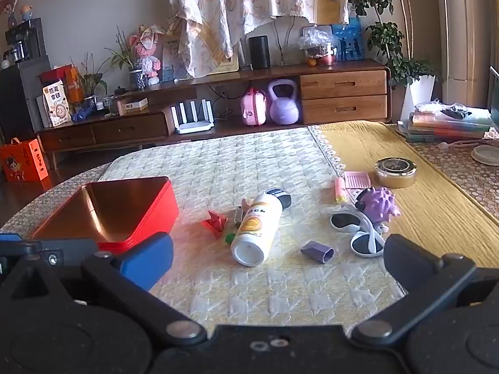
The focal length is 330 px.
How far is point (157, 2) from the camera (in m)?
1.90
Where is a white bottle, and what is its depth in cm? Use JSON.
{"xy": [251, 243], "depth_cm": 35.9}
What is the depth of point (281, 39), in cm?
203.2
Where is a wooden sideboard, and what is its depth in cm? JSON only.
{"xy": [343, 91], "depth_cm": 179.3}
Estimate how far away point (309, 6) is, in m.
1.83
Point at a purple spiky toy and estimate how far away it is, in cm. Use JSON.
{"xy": [375, 202], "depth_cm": 40.8}
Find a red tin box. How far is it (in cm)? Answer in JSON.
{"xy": [116, 213], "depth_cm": 51.4}
